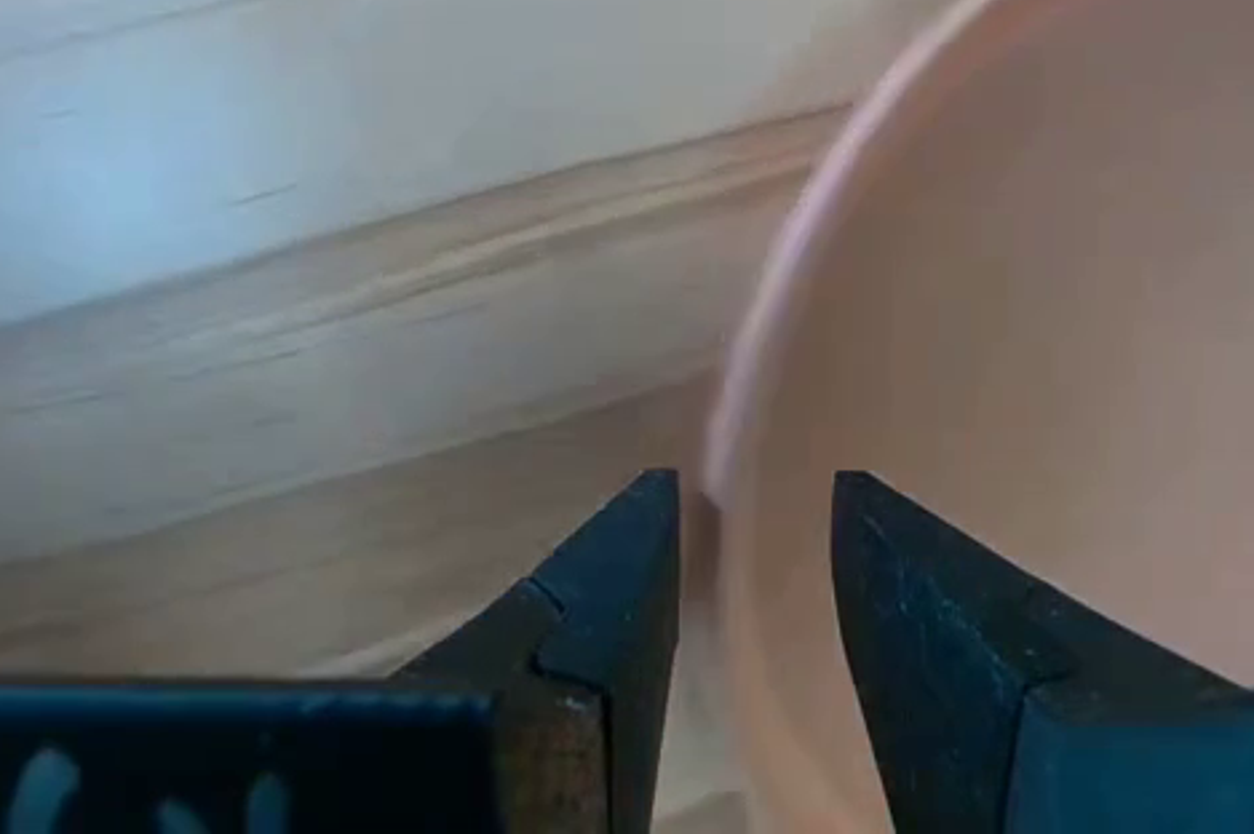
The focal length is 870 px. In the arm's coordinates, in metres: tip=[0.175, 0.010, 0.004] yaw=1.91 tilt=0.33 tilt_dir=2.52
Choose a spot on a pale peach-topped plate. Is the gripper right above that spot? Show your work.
Pale peach-topped plate: pixel (1143, 314)
Where the gripper would land: (725, 472)
Gap right in the image ~ 0.072 m
Gap up in the image ~ 0.021 m
Image right, in the arm's axes = (cos(yaw), sin(yaw)) = (cos(1.91), sin(1.91)) = (-0.333, 0.943)
Image up, in the arm's axes = (-sin(yaw), cos(yaw)) = (-0.943, -0.333)
Move = gap right * image right + gap up * image up = 0.072 * (-0.333, 0.943) + 0.021 * (-0.943, -0.333) = (-0.044, 0.061) m
Target = tip + move = (0.175, 0.010) + (-0.044, 0.061) = (0.131, 0.071) m
Distance to move = sqrt((-0.044)**2 + 0.061**2) = 0.075 m
Lined up (within 0.02 m)? 0.075 >= 0.02, so no
